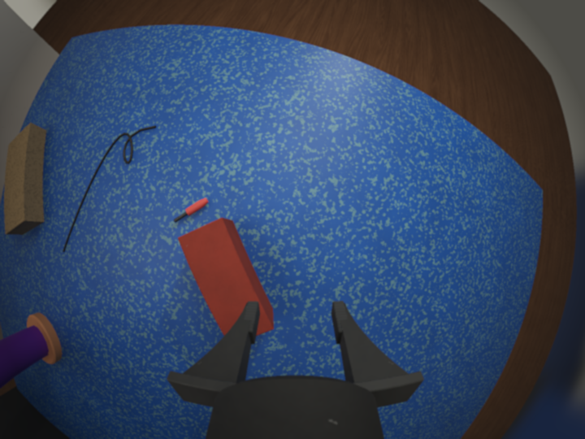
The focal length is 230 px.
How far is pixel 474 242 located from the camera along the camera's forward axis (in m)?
0.258

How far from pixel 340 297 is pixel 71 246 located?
356mm

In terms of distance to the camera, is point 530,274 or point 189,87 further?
point 530,274

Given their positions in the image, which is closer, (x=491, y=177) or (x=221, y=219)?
(x=221, y=219)

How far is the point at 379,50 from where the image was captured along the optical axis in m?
1.178

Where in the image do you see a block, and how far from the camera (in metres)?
(225, 274), 0.171 metres

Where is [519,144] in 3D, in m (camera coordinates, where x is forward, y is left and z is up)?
(1.306, -2.147, 0.710)

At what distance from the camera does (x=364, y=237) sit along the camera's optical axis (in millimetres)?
241

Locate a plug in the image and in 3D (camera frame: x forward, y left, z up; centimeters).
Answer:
(192, 209), at (21.7, 10.1, 1.0)

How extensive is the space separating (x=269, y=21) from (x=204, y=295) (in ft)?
5.500

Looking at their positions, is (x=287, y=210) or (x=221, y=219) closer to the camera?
(x=221, y=219)

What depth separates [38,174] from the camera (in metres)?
0.190

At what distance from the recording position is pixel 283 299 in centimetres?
22.9

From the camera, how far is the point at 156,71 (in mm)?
227

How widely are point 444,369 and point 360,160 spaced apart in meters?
0.339

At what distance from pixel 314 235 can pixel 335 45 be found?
4.832 feet

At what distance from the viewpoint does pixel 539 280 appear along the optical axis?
4.188ft

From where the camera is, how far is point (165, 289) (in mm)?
217

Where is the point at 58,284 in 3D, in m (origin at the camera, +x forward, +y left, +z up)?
(0.197, 0.340, -0.095)
